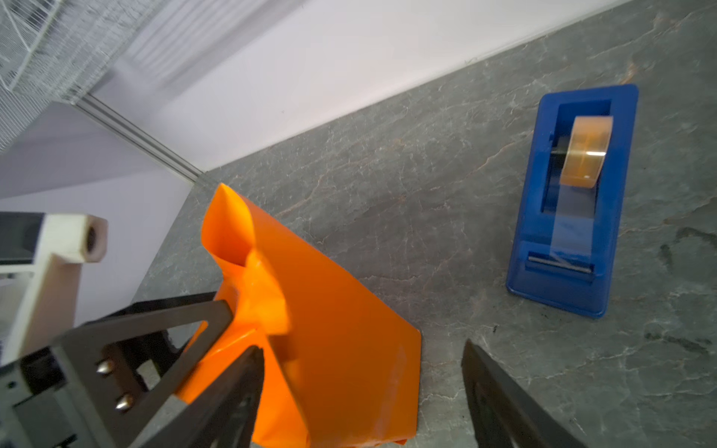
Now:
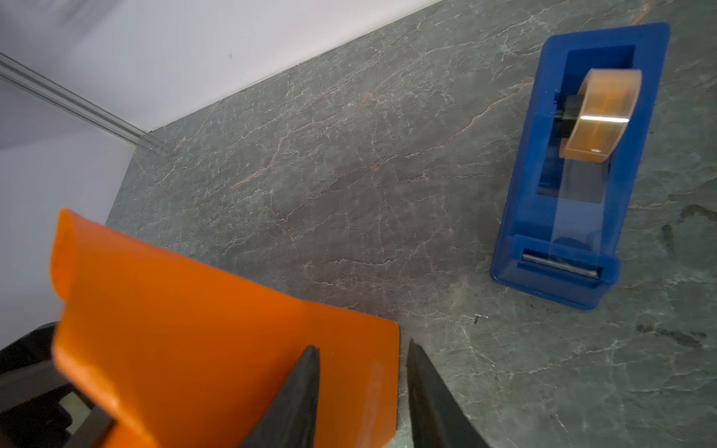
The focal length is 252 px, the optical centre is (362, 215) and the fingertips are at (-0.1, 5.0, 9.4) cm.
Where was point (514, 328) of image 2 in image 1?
[530, 336]
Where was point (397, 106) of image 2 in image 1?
[422, 149]
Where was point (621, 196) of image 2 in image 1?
[611, 212]
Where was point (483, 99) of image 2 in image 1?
[496, 143]
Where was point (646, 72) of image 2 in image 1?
[618, 118]
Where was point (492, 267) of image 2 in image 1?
[508, 281]
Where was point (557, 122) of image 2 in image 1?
[553, 156]
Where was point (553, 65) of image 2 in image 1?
[548, 114]
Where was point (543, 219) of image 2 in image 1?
[547, 232]
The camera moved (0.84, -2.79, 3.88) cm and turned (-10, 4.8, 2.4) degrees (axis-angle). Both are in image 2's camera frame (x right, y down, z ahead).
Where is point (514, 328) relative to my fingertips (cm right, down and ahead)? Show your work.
Same point in image 1: (530, 336)
Lens distortion: small
With the camera's turn undone = (530, 336) rotated by (10, -4.8, -2.4) degrees = (496, 275)
Disparity in y = 275 - 328 = -53 px
Pixels from centre = 275 - 215 = 60 px
Depth = (focal length * move down - pixels from centre * move ahead) / disparity = (252 * (-2.79) - 60 * 3.88) / (-53) = (-703.08 - 232.8) / (-53) = -935.88 / (-53) = 17.7 cm
Right of the camera ~ 10.6 cm
Down from the camera ~ 7.4 cm
From the fingertips = (right, down, depth) - fingertips = (10.6, 7.4, 17.7) - (-0.1, 5.0, 9.4) = (10.7, 2.4, 8.3) cm
Would the fingertips close on that exact spot? no
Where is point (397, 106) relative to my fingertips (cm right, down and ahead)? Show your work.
Same point in image 1: (422, 149)
Lens distortion: small
With the camera's turn undone = (422, 149) rotated by (10, -4.8, -2.4) degrees = (399, 99)
Disparity in y = 99 - 106 = -7 px, too small to triangulate
Estimated depth ~ 28.9 cm
Right of the camera ~ 4.0 cm
Down from the camera ~ -11.7 cm
From the fingertips = (right, down, depth) - fingertips = (4.0, -11.7, 28.9) - (-0.1, 5.0, 9.4) = (4.1, -16.7, 19.5) cm
Would the fingertips close on that exact spot? no
